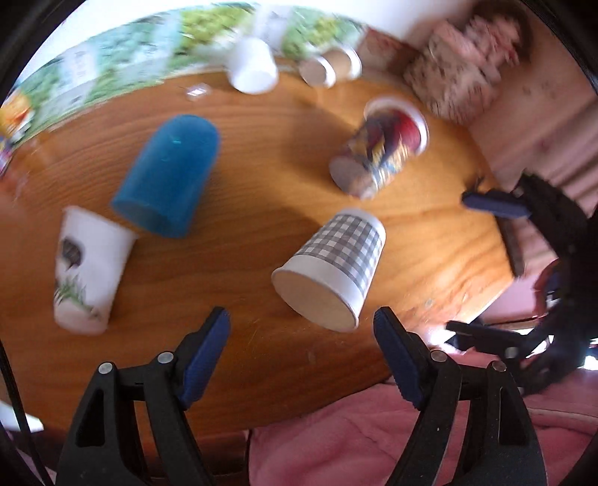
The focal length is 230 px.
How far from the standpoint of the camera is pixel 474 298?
0.265 m

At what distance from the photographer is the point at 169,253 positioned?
179 millimetres

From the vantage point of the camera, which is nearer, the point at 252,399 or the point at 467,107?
the point at 252,399

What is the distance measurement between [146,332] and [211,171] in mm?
165

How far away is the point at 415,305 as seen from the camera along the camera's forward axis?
230mm

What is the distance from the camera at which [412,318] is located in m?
0.225

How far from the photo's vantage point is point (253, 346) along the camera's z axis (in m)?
0.177

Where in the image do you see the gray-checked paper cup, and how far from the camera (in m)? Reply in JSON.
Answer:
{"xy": [332, 269], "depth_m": 0.142}

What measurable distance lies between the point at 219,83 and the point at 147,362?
0.350 metres

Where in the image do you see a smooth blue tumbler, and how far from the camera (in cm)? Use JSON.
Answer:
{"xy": [168, 183], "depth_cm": 14.1}

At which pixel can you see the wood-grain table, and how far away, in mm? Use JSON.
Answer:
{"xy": [254, 209], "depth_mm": 211}

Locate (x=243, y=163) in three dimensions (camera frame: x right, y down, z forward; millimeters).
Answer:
(-58, -90, 223)

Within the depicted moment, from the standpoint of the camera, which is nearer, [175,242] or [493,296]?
[175,242]

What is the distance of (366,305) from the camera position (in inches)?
8.45

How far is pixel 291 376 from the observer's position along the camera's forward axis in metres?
0.177

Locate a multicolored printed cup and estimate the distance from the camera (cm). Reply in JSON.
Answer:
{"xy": [377, 153], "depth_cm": 19.4}

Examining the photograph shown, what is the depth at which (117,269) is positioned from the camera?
0.441ft

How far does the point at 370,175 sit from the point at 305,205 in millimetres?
71

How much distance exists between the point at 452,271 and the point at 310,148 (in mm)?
246

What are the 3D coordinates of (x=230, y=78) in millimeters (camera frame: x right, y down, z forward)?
(-88, -220, 225)

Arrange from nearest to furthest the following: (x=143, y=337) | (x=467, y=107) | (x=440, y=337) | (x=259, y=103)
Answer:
1. (x=143, y=337)
2. (x=440, y=337)
3. (x=259, y=103)
4. (x=467, y=107)
